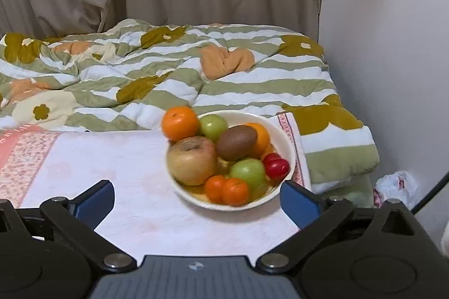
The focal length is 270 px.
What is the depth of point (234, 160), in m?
0.364
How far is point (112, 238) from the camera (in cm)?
33.5
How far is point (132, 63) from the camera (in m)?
1.097
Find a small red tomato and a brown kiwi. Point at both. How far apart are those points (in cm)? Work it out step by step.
Small red tomato: pixel (277, 168), depth: about 35.3 cm
Brown kiwi: pixel (236, 142), depth: about 35.8 cm
Gap across the image: about 6.9 cm
Depth gap = 35.8 - 35.3 = 0.5 cm
Distance = sqrt(gap across the image^2 + depth gap^2) = sqrt(6.9^2 + 0.5^2) = 6.9 cm
